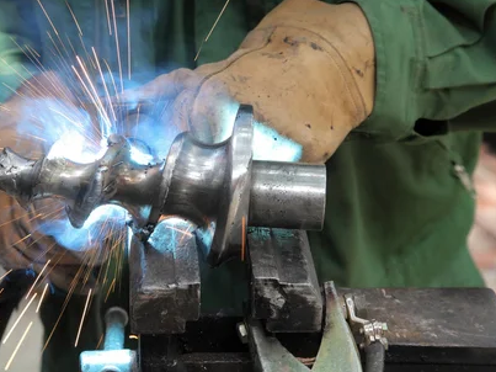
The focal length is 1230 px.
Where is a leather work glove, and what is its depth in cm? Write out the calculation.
Position in the image: (282, 78)
Edge pixels: (127, 97), (373, 58)
Size in pixels = √((373 - 127)² + (97 - 58)²) = 249 px
Real size ≈ 19.0 cm
Distance from the camera = focal length × real size / size in pixels = 1230 × 19.0 / 249 = 93.9 cm
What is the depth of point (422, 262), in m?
1.147
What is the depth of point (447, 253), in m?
1.159
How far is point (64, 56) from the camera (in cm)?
111.6
